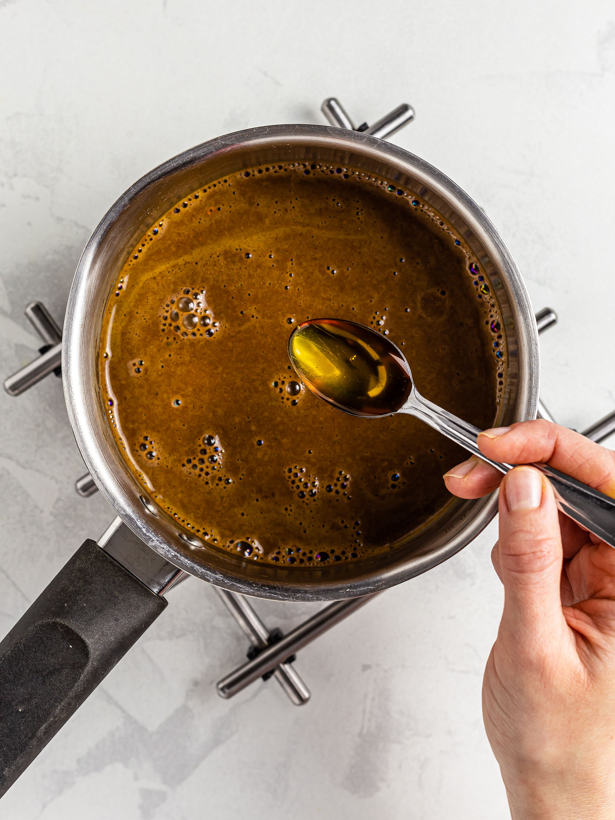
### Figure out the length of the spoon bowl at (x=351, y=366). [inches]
1.7 inches

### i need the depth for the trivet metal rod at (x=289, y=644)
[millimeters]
331 millimeters

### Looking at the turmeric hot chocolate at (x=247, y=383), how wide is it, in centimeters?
14.1 centimeters

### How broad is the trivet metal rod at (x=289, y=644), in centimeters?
0.7 centimeters

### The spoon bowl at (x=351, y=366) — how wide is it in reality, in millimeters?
27 millimeters

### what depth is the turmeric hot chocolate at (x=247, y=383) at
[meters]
0.285 meters

